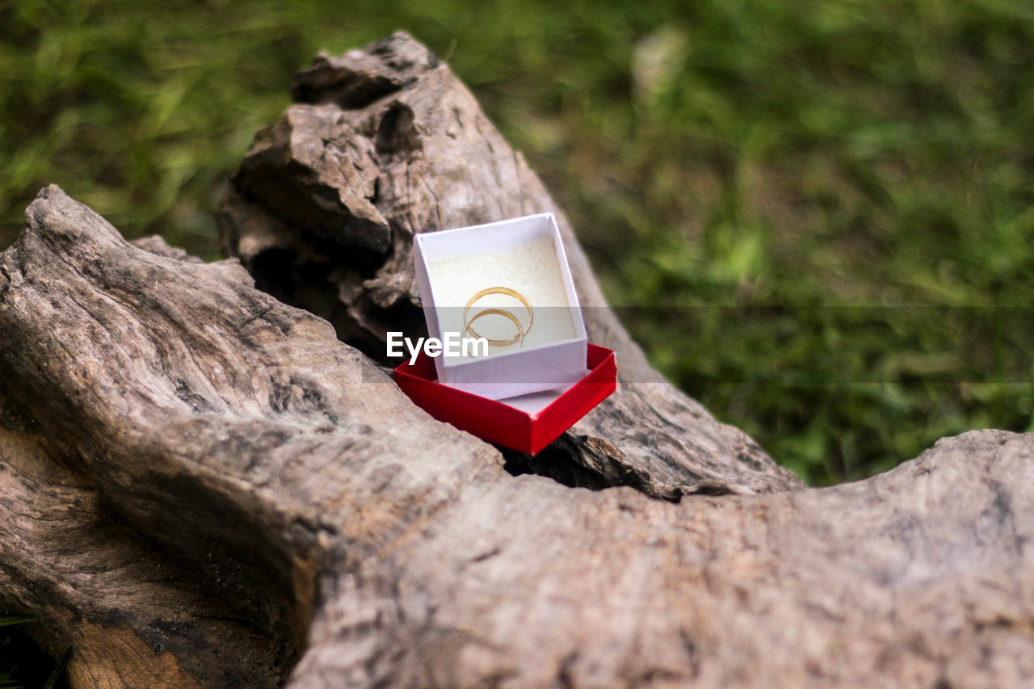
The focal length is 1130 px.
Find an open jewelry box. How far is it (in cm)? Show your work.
Location: (515, 329)
Edge pixels: (476, 225), (538, 451)
Span in pixels = sqrt((538 - 476)^2 + (451 - 225)^2) = 234 px
True span ≈ 6.5 cm
Distance = focal length * true span / span in pixels = 1130 * 6.5 / 234 = 31.4 cm
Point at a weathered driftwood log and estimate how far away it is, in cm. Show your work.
Location: (447, 178)
Edge pixels: (285, 116), (786, 489)
Span in pixels = sqrt((786 - 285)^2 + (489 - 116)^2) = 625 px
True span ≈ 20.7 cm
Distance = focal length * true span / span in pixels = 1130 * 20.7 / 625 = 37.4 cm
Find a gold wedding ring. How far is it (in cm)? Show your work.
Location: (498, 312)
Edge pixels: (464, 312), (534, 321)
Span in pixels = sqrt((534 - 464)^2 + (321 - 312)^2) = 71 px
True span ≈ 2.0 cm
Distance = focal length * true span / span in pixels = 1130 * 2.0 / 71 = 31.8 cm
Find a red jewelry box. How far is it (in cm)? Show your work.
Location: (510, 412)
Edge pixels: (416, 404), (616, 387)
Span in pixels = sqrt((616 - 416)^2 + (404 - 387)^2) = 201 px
True span ≈ 5.5 cm
Distance = focal length * true span / span in pixels = 1130 * 5.5 / 201 = 30.9 cm
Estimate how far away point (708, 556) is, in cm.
27.3
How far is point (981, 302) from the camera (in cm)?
51.4
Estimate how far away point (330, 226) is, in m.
0.37
